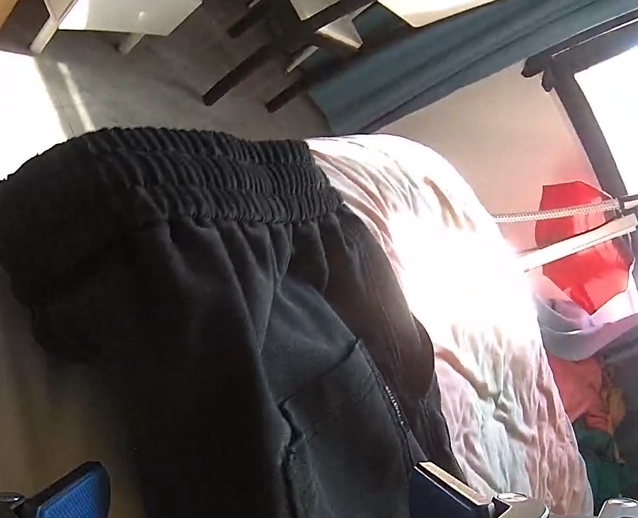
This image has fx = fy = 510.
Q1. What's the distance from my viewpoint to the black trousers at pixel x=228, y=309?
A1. Estimated at 197 mm.

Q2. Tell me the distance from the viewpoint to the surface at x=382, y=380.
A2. Around 330 mm.

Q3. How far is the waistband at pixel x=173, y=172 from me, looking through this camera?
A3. 218 mm from the camera.

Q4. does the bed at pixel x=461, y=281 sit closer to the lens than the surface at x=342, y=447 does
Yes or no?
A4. no

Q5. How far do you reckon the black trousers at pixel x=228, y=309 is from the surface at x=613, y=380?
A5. Roughly 1992 mm.

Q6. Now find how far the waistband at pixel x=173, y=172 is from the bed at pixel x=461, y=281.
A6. Roughly 508 mm.

